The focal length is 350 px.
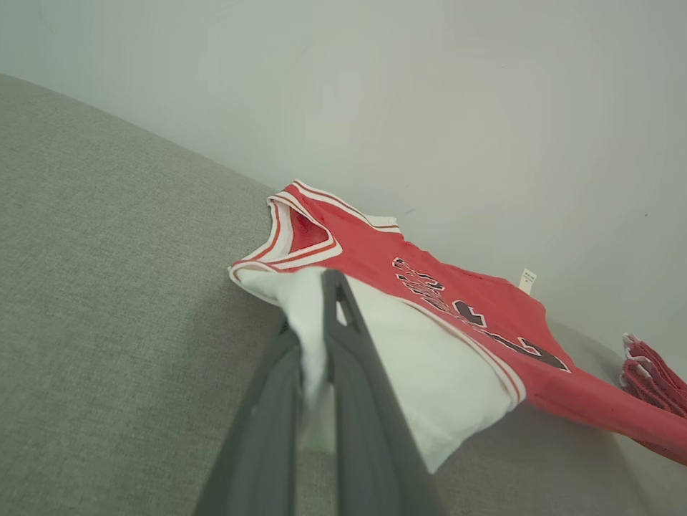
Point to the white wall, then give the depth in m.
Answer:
(462, 85), 0.512 m

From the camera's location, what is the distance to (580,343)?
0.57 m

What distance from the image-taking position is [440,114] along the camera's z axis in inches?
20.90

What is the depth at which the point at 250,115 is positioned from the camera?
50.3 cm

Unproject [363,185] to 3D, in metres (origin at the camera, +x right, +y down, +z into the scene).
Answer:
(0.033, -0.120, 0.582)

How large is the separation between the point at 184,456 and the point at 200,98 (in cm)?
47.8

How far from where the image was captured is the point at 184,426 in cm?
16.1

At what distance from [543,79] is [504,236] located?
0.26 m

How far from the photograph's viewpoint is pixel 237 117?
503mm

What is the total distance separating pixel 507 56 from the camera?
0.50m

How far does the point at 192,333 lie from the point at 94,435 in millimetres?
71

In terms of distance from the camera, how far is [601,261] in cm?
71.5

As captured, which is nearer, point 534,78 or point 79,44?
point 79,44

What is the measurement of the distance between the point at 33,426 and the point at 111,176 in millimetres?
201

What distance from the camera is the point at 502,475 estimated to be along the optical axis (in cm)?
24.6

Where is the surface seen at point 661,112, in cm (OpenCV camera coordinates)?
(49.2, -22.6, 55.9)

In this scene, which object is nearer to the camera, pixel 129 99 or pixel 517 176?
pixel 129 99

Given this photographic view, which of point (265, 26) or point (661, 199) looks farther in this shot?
point (661, 199)
